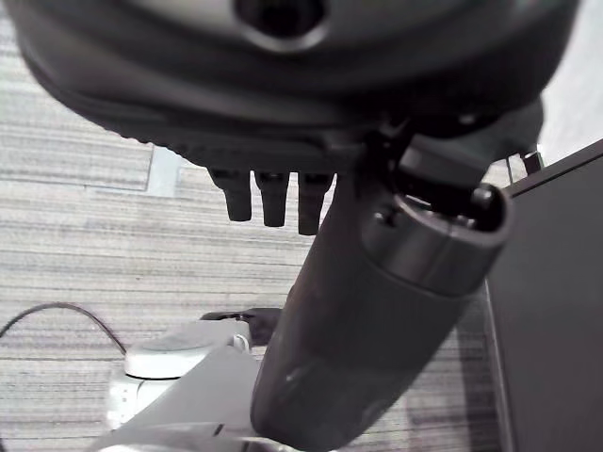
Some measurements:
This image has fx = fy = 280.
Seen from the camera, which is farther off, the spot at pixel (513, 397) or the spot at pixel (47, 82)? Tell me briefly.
The spot at pixel (513, 397) is further.
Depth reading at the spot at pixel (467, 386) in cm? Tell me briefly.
I'd say 68.3 cm.
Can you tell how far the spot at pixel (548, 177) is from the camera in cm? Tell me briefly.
The camera is 36.2 cm from the spot at pixel (548, 177).
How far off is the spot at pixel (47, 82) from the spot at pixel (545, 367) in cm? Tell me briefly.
It comes to 50.2 cm.
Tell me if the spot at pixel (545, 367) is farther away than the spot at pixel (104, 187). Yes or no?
No
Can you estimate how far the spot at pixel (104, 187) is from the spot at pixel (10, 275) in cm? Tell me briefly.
I'd say 22.5 cm.
